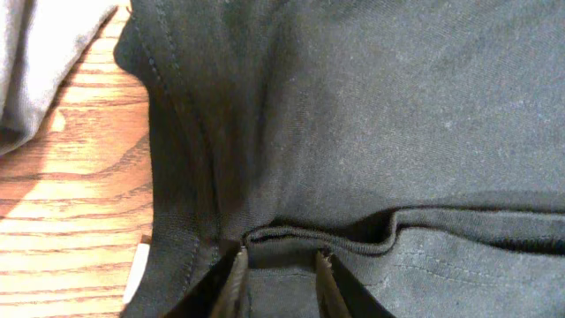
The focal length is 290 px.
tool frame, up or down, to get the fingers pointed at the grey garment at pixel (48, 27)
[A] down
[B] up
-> [B] up
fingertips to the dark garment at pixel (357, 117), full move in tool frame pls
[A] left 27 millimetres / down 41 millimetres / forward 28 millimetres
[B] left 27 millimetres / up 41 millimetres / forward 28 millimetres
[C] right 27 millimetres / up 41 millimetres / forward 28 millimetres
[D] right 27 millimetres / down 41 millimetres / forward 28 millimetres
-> [C] right 27 millimetres / up 41 millimetres / forward 28 millimetres
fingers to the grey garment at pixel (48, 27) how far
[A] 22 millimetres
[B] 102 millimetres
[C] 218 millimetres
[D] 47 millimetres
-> [B] 102 millimetres
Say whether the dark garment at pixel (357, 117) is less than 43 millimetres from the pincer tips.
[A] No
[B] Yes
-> [A] No
